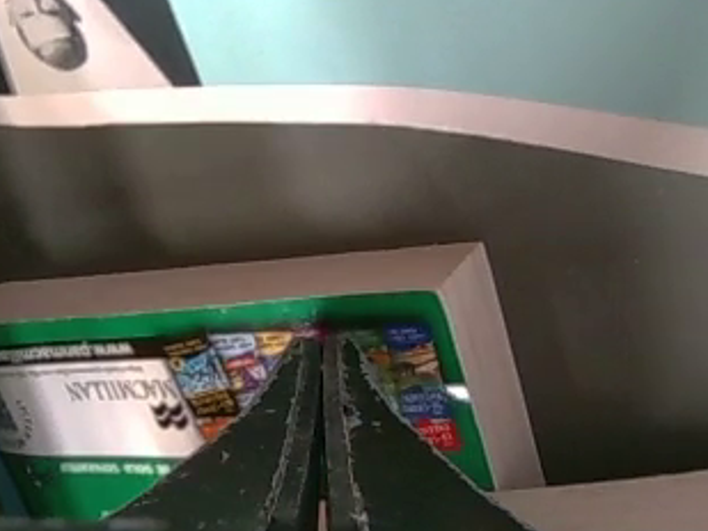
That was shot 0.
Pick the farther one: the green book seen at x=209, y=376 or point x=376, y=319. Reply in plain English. Of the green book seen at x=209, y=376 and point x=376, y=319, the one sitting further away is the green book seen at x=209, y=376.
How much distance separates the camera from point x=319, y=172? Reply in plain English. The image puts point x=319, y=172 at a depth of 6.2 in.
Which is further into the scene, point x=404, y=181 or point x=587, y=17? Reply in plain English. Out of point x=404, y=181 and point x=587, y=17, the one further from the camera is point x=404, y=181.
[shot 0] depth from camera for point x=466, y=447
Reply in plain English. Seen from the camera, point x=466, y=447 lies at a depth of 5.8 in.
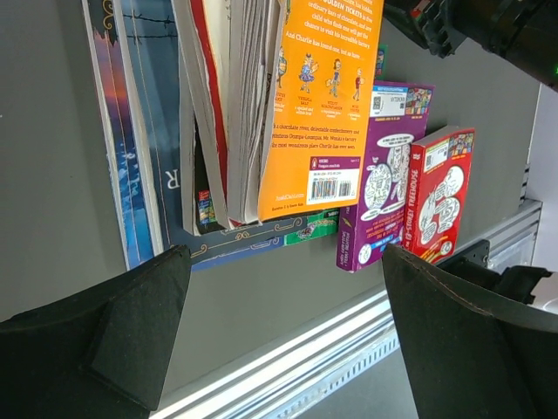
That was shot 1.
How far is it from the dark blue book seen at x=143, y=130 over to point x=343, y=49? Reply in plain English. The 3D distance between the dark blue book seen at x=143, y=130 and point x=343, y=49 comes to 6.0 in.
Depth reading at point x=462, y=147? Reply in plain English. Point x=462, y=147 sits 17.8 in from the camera.
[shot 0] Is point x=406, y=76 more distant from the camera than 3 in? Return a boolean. true
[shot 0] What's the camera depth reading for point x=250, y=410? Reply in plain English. Relative to the camera, point x=250, y=410 sits at a depth of 4.3 in.
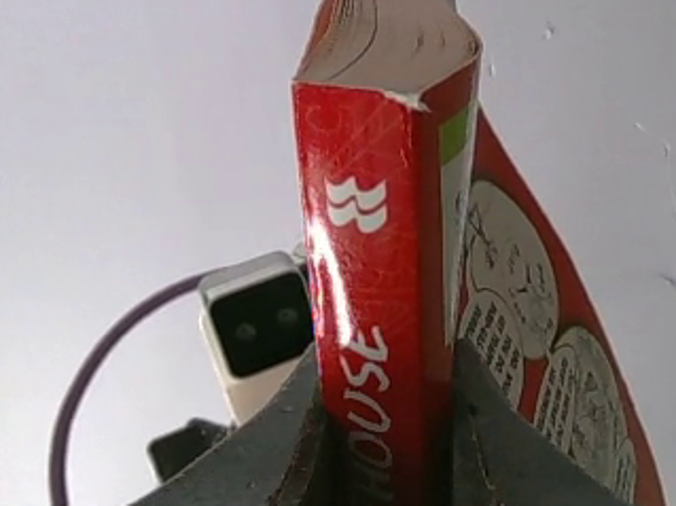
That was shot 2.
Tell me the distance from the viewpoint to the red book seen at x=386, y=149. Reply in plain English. The red book seen at x=386, y=149 sits 3.8 in from the camera.
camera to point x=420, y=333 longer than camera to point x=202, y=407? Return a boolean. false
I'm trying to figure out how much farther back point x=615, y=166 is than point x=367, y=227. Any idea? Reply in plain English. Point x=615, y=166 is farther from the camera than point x=367, y=227 by 24.3 in.
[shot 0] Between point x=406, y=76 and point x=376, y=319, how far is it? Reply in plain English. Straight-line distance, point x=376, y=319 to point x=406, y=76: 1.5 in.
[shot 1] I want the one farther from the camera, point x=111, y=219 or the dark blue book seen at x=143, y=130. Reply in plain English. Of point x=111, y=219 and the dark blue book seen at x=143, y=130, the one sitting further away is point x=111, y=219.
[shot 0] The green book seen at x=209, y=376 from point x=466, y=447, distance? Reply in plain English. In the real scene, the green book seen at x=209, y=376 and point x=466, y=447 are separated by 1.9 in, point to point.
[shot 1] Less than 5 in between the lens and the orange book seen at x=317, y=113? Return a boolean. false
